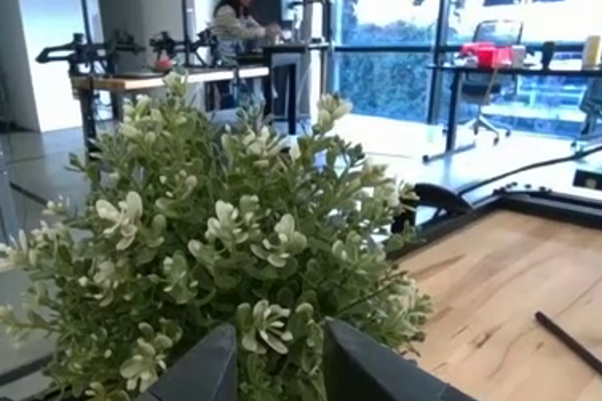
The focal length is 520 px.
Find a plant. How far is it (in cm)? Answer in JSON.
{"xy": [232, 229], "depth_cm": 17.8}
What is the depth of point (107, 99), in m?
3.558
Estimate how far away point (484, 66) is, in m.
3.638
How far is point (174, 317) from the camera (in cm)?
19.6
